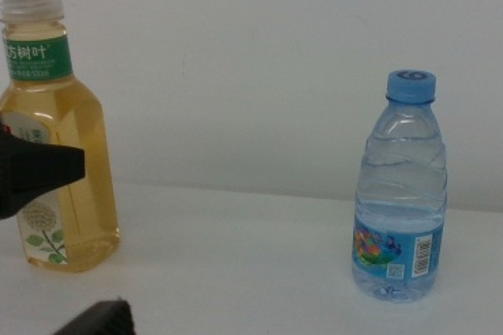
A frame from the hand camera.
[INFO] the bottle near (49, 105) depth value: 43 centimeters
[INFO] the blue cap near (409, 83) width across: 3 centimeters
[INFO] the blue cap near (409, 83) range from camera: 42 centimeters
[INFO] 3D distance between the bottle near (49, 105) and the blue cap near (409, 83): 25 centimeters
